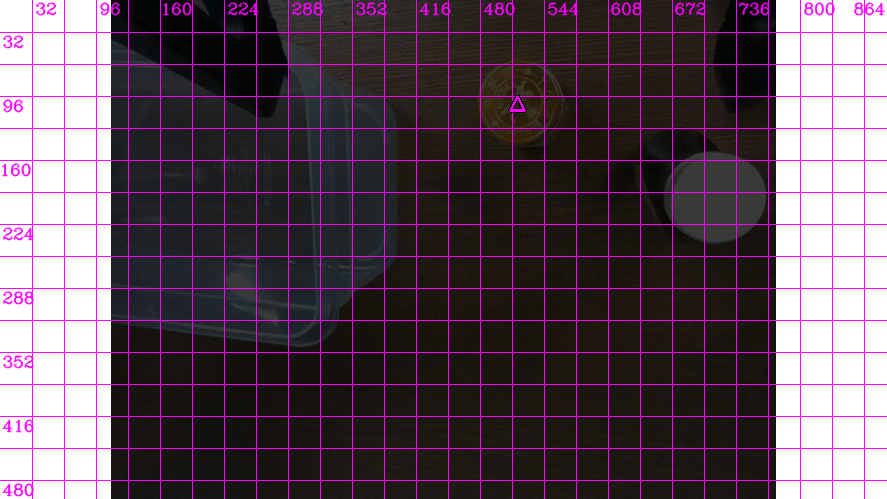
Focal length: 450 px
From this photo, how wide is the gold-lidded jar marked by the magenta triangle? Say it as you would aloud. Four centimetres.
